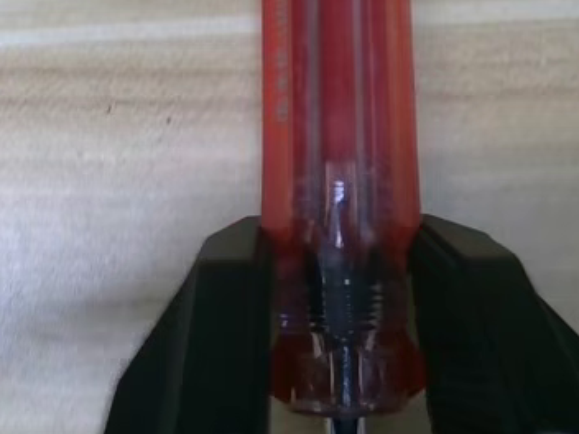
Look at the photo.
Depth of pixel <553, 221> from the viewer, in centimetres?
Somewhere near 10.7 cm.
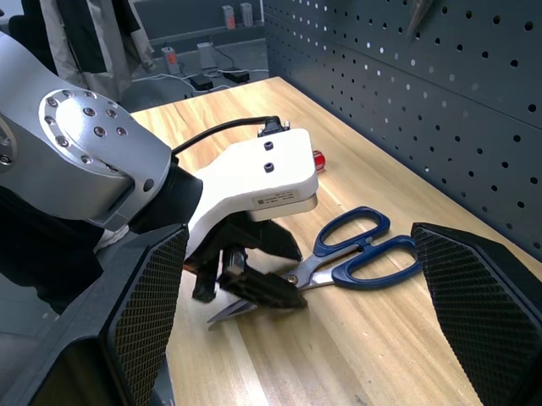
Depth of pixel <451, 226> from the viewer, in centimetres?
Somewhere near 29.9 cm.
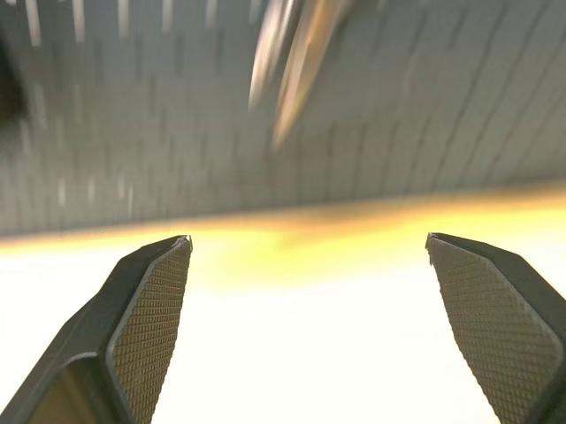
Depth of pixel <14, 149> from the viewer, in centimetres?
Somewhere near 26.4 cm.
